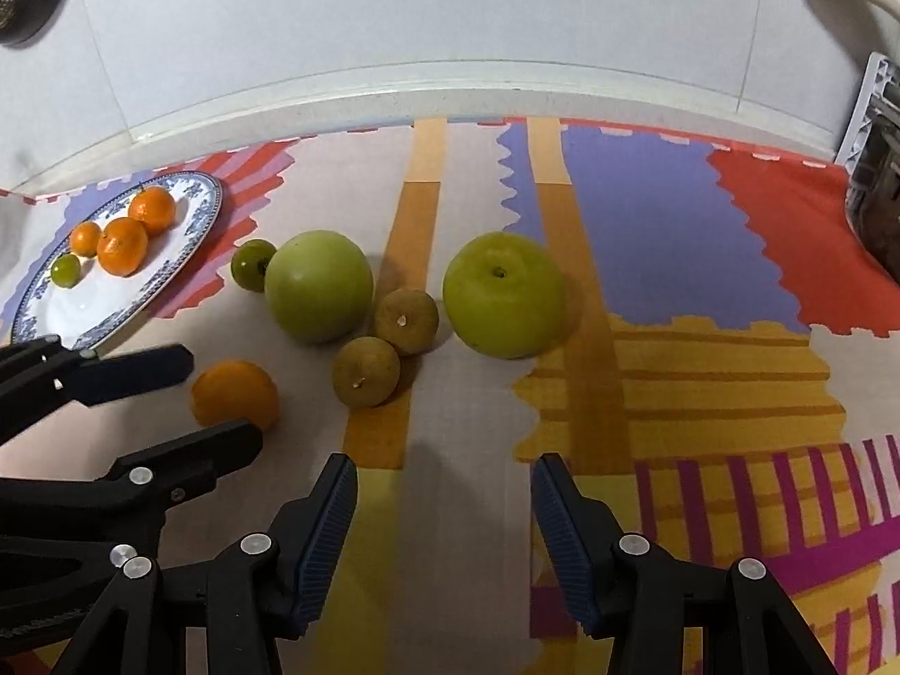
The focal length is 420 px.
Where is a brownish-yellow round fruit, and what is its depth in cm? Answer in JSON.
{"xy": [367, 364], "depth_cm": 15.4}
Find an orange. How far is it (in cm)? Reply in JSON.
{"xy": [233, 390], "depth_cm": 14.5}
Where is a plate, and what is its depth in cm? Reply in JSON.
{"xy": [88, 312], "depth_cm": 21.9}
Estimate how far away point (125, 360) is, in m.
0.132
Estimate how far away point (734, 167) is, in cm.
26.3
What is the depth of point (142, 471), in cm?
9.2
